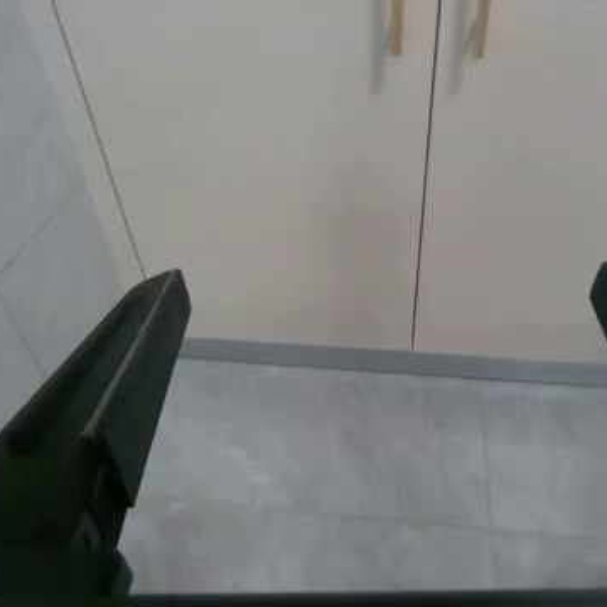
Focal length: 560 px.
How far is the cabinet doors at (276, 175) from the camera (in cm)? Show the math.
Physical size ≈ 38.7 cm
Edges: (115, 175), (424, 175)
Size in pixels = 424 − 115 = 309 px
Depth = focal length × physical size ÷ size in pixels = 560 × 38.7 ÷ 309 = 70.1 cm
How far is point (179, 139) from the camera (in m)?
0.663
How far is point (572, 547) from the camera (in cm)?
78.3
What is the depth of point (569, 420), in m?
0.922
